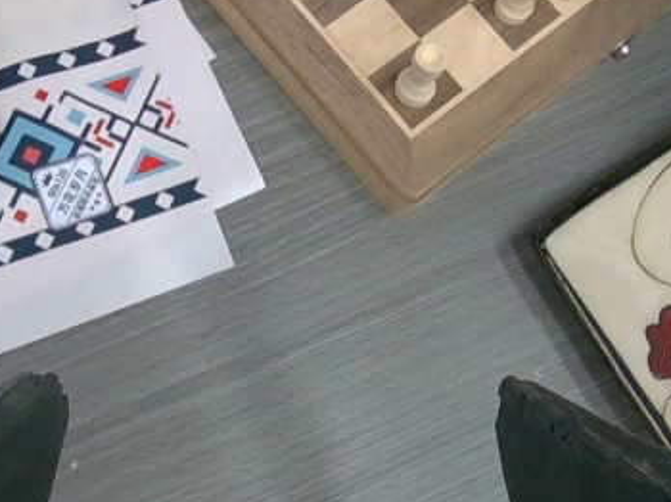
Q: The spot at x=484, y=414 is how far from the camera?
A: 13 inches
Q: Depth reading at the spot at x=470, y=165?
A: 14 inches
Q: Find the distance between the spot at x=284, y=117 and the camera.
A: 14 inches
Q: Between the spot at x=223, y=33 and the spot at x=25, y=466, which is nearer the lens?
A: The spot at x=25, y=466
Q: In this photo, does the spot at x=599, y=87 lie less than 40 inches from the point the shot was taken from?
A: Yep
